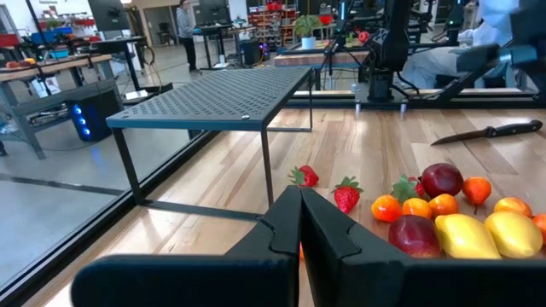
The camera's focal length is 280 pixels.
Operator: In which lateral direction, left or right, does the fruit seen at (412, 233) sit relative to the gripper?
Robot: Right
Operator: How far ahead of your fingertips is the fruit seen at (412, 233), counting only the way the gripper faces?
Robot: 132 mm
